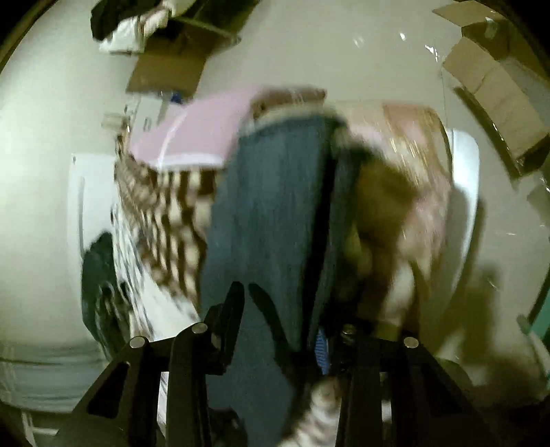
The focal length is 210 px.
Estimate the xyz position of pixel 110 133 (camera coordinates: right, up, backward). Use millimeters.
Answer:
(-1437, 880, -1294)

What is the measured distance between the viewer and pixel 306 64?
0.622m

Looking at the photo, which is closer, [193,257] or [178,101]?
[193,257]

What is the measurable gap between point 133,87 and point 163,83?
284 millimetres

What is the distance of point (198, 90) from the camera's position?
134.8 cm

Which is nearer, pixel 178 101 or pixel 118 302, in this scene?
pixel 118 302

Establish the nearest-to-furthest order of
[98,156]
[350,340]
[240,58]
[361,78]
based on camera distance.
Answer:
[350,340], [361,78], [240,58], [98,156]

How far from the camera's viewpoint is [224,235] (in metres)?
0.142

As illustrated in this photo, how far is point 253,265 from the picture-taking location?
0.120 m

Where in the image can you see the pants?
(275,213)

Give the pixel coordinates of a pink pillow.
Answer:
[193, 138]

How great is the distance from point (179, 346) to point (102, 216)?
1.938 meters

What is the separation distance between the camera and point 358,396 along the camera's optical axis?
0.041 meters

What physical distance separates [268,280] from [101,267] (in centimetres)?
169.7

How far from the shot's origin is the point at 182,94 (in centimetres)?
135.2

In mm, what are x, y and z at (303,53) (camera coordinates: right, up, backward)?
(122, 736, -629)

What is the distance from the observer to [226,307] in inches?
3.52

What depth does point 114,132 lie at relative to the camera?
1.318 meters

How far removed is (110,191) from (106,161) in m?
0.262
